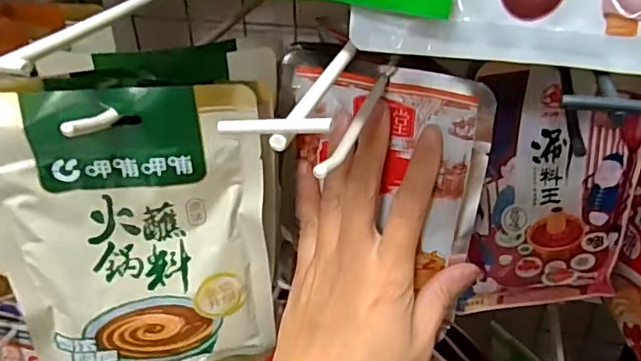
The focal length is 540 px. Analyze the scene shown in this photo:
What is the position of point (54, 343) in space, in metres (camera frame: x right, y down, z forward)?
(-0.141, 0.088, 0.317)

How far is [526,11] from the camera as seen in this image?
0.209 m

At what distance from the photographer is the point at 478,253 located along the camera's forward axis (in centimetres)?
34.3

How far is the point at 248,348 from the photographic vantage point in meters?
0.334

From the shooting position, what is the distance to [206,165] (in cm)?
27.8

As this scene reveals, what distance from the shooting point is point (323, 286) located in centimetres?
29.9

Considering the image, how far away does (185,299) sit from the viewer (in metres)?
0.308

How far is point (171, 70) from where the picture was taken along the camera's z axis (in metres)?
0.287

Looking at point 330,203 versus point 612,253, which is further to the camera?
point 612,253

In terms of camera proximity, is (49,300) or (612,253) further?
(612,253)

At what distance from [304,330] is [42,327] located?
0.137m

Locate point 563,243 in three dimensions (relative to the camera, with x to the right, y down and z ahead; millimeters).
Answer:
(161, 42, 342)

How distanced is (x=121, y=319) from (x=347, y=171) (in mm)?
144

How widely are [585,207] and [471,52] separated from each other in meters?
0.175

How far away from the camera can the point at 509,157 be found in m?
0.328

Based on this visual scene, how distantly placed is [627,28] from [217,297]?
0.242 meters

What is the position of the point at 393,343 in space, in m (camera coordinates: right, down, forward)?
(0.039, 0.086, 0.284)

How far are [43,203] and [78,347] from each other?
0.284 ft

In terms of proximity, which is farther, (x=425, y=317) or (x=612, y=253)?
(x=612, y=253)

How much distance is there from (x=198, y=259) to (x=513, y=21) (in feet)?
0.654

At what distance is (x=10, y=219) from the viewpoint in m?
0.279
